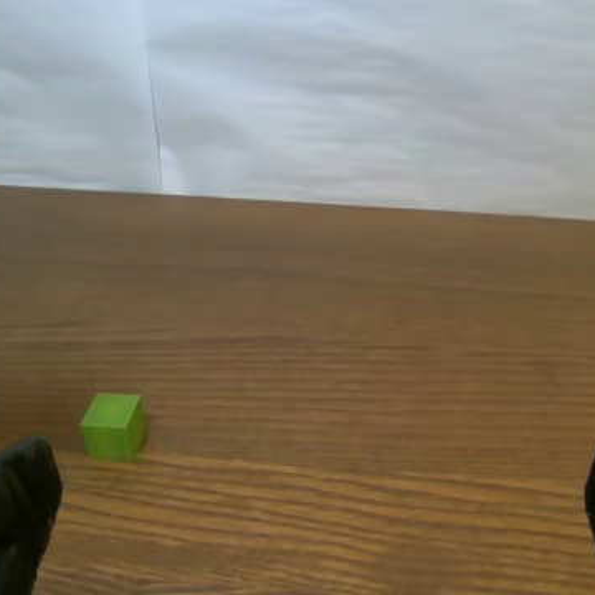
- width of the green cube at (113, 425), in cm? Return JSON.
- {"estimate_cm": 3.6}
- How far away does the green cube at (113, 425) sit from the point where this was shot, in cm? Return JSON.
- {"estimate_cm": 30.1}
